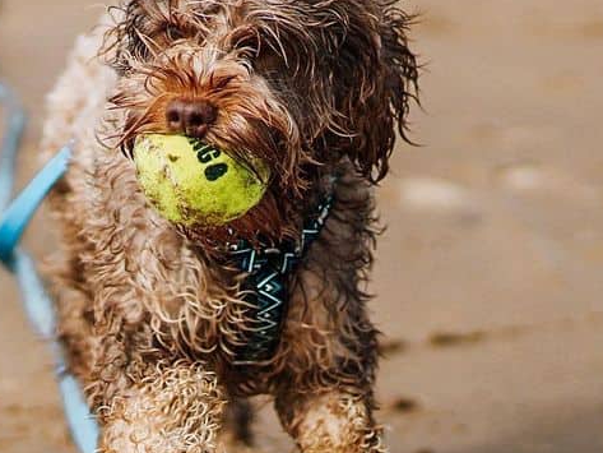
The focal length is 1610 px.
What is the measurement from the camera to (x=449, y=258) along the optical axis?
651 cm

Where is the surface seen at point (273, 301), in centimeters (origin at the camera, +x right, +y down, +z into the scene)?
(-7, 18, 385)

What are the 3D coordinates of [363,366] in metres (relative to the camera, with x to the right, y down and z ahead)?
(0.15, 0.35, 4.02)

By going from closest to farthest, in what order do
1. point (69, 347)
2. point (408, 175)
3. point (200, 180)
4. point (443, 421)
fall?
point (200, 180)
point (69, 347)
point (443, 421)
point (408, 175)

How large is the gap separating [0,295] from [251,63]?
8.97 ft

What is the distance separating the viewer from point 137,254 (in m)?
3.83

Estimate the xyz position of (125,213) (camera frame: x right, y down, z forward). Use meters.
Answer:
(-0.42, -0.03, 3.84)

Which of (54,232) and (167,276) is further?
(54,232)

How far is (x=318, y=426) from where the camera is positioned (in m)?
3.94

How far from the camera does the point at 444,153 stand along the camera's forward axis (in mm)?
7224

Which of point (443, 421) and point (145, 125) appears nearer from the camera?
point (145, 125)

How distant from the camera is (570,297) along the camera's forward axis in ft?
20.9

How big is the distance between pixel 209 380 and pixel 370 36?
0.91 metres

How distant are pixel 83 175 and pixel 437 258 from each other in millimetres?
2486

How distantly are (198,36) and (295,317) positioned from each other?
2.57ft

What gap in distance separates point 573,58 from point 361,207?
4416 mm

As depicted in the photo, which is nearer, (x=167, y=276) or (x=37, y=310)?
(x=167, y=276)

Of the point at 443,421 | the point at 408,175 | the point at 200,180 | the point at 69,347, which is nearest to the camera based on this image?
the point at 200,180

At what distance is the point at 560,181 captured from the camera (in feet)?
23.4

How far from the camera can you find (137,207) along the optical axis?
12.5 ft

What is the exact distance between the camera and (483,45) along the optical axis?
26.8 feet

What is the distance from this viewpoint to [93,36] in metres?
4.68

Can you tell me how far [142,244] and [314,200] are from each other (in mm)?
423
